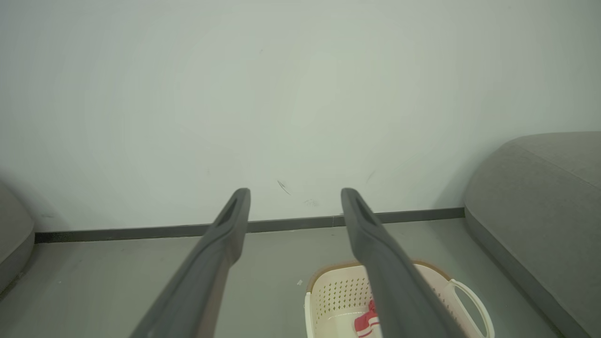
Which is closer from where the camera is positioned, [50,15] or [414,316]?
[414,316]

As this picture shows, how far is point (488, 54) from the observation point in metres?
0.51

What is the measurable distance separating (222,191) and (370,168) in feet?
1.42

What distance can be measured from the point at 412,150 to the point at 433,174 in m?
0.12

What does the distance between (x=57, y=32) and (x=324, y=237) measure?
0.81 metres

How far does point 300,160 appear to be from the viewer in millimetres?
631

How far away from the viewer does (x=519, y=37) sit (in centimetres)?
48.5

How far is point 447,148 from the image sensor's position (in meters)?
0.64

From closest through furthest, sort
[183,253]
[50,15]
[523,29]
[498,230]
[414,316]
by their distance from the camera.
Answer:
[414,316], [50,15], [523,29], [498,230], [183,253]

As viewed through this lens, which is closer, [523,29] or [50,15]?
[50,15]

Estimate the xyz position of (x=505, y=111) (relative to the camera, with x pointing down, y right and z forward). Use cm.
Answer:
(-13.9, 54.0, 58.1)

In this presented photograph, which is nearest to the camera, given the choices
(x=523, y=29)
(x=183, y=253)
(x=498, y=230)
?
(x=523, y=29)

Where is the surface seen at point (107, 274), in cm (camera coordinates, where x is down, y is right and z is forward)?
(30.2, -52.4, 60.4)

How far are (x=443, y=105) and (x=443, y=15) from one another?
0.20 meters

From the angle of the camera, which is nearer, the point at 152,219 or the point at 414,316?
the point at 414,316

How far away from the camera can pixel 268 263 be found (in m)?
0.64

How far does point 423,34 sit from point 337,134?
0.934 feet

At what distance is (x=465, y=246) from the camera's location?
682 mm

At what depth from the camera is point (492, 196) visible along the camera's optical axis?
0.57m

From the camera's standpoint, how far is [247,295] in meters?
0.56

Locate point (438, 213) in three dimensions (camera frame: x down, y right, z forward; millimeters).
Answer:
(170, 474, 772)

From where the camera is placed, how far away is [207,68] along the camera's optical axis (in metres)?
0.49

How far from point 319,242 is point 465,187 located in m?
0.50
